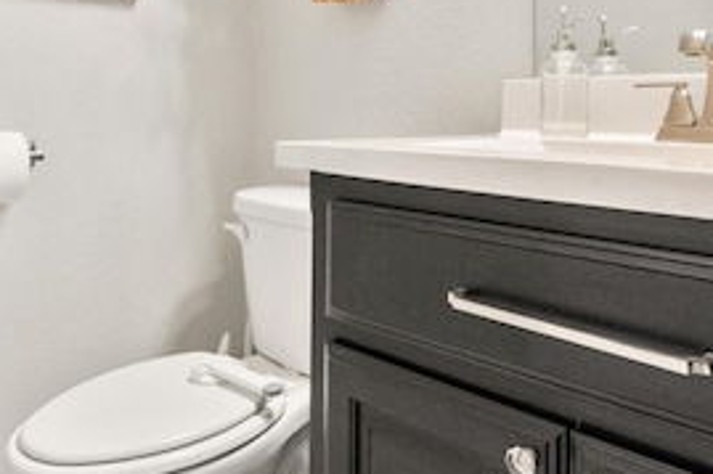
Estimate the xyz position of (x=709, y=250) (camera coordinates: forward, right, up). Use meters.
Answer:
(0.60, 0.27, -0.01)

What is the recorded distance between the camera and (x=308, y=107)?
182 centimetres

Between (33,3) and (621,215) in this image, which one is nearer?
(621,215)

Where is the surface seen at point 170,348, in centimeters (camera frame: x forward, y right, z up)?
(186, -44, -25)

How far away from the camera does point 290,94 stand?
1.86m

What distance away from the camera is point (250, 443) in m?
1.28

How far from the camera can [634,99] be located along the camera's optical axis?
119 cm

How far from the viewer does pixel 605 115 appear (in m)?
1.23

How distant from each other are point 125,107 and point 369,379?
106 cm

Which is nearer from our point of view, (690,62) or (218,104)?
(690,62)

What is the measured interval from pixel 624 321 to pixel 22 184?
1.15 meters

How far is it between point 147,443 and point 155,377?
0.98 ft

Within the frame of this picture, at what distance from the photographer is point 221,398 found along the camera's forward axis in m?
1.39

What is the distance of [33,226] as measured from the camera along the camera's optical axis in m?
1.57

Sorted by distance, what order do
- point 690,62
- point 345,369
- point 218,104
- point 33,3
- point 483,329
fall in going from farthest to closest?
point 218,104
point 33,3
point 690,62
point 345,369
point 483,329

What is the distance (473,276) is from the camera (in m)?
0.78

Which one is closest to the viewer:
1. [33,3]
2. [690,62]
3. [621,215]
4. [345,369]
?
[621,215]

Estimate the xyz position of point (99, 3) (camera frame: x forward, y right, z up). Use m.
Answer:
(1.61, -0.57, 0.51)

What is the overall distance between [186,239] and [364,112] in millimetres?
539

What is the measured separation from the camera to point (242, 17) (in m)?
1.89

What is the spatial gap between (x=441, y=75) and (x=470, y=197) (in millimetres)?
827

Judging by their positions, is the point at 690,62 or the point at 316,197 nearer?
the point at 316,197

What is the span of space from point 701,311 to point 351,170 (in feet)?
1.34
